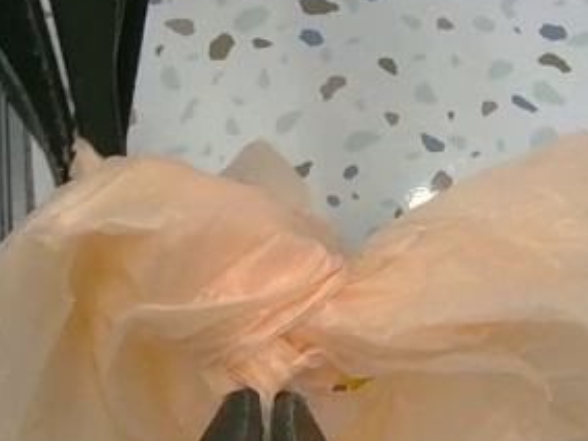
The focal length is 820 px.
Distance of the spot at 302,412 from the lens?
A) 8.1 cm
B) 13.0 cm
B
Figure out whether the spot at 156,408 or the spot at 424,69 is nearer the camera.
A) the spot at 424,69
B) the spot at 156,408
B
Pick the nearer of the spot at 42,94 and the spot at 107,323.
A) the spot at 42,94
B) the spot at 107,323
B
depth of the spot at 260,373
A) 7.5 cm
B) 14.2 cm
B
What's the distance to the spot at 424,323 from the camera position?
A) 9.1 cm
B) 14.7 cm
B
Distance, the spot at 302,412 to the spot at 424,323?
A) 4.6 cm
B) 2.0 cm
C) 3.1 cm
C
